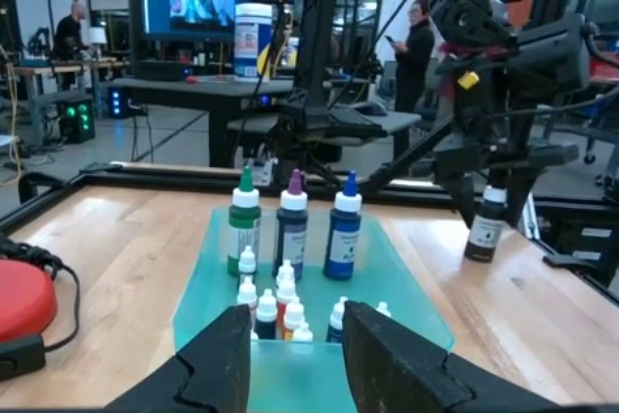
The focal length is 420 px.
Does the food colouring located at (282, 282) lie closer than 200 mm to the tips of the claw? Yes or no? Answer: no
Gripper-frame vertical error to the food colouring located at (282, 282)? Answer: down by 114 mm
